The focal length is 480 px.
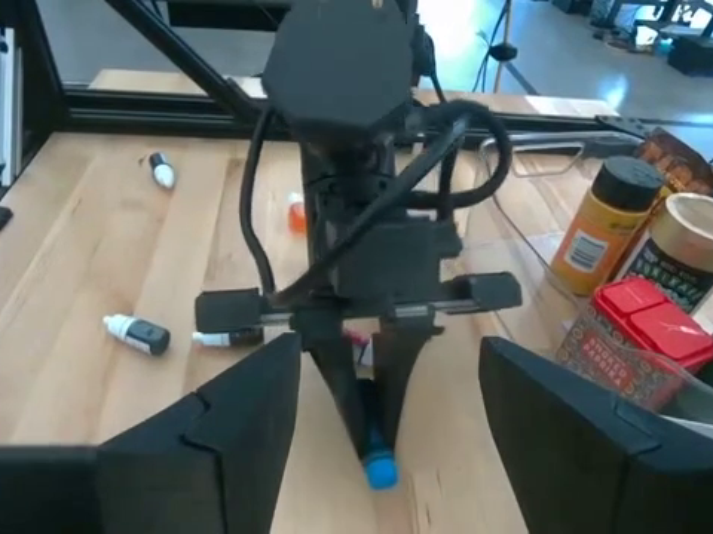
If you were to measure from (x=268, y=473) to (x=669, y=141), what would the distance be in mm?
428

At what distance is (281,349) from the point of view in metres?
0.096

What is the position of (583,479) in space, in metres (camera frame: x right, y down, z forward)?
(0.032, 0.030, 0.067)

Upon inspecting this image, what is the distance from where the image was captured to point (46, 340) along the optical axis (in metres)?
0.330

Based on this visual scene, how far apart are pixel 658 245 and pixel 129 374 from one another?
36.6 centimetres

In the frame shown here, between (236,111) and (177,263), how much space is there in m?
0.223

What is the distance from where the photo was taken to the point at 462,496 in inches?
11.04

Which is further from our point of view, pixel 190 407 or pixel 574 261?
pixel 574 261

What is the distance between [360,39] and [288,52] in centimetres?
2.9

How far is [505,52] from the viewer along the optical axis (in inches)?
45.10

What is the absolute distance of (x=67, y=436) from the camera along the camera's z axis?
283mm

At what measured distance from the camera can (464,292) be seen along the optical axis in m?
0.269

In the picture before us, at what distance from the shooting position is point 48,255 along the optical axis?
1.282 feet

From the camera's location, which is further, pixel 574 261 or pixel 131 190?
pixel 131 190

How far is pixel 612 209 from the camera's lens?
36.1 cm

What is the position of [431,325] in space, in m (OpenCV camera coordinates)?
(0.040, 0.031, 0.255)

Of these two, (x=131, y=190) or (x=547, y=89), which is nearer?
(x=131, y=190)

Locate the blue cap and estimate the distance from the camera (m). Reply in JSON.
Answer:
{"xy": [379, 472], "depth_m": 0.250}
